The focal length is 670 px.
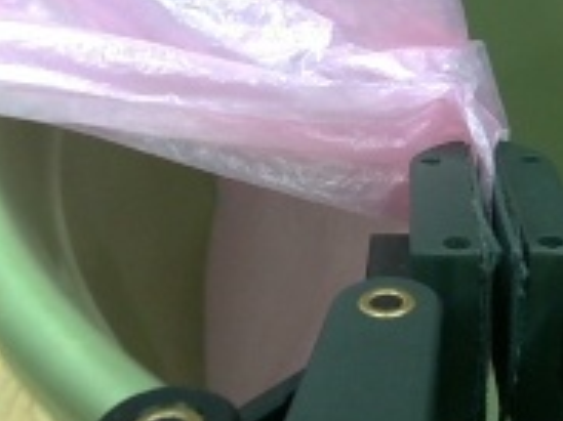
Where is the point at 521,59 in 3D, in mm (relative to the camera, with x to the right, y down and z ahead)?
(86, -54, 228)

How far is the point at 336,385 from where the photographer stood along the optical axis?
0.204 feet

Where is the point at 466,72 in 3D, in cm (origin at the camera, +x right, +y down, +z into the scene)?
(3.7, -2.8, 13.0)

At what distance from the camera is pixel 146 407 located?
0.066 metres

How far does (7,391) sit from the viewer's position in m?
0.299

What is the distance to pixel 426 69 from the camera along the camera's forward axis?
0.133m

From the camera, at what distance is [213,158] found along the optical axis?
128 millimetres

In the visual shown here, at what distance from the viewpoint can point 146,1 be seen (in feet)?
0.473

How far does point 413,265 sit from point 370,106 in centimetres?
5.2

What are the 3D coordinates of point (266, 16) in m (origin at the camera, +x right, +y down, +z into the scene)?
(-0.003, -0.041, 0.143)

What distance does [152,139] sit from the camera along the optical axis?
0.125 meters

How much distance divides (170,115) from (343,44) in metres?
0.040

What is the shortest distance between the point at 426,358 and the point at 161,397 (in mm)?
25

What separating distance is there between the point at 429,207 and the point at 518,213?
0.48 inches

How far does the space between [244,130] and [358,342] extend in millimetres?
66

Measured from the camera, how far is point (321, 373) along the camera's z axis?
0.211ft

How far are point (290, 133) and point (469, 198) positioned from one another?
0.147 ft

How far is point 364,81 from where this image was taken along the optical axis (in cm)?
12.9
